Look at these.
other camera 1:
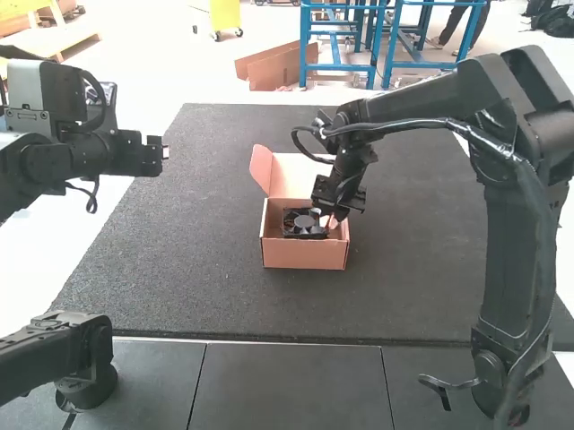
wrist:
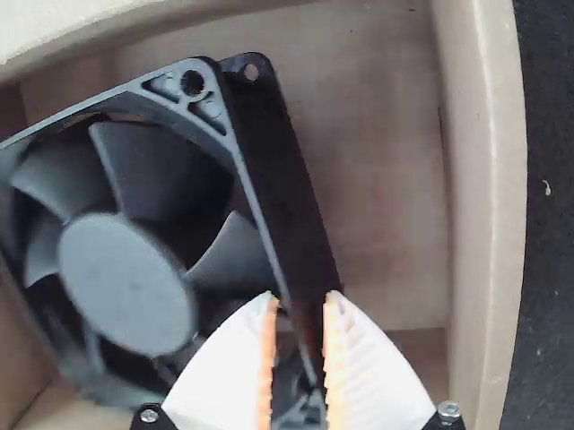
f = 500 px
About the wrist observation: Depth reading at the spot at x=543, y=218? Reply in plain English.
From where the picture was taken, the spot at x=543, y=218 is about 15.4cm away.

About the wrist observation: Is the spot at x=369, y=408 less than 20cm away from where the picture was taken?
yes

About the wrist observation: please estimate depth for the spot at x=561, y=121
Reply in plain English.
Along the camera's viewing axis, the spot at x=561, y=121 is 13.9cm out.

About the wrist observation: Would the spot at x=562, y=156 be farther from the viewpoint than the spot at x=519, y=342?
no

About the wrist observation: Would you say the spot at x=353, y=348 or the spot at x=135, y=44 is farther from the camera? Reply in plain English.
Between the spot at x=353, y=348 and the spot at x=135, y=44, the greater distance from the camera belongs to the spot at x=135, y=44.

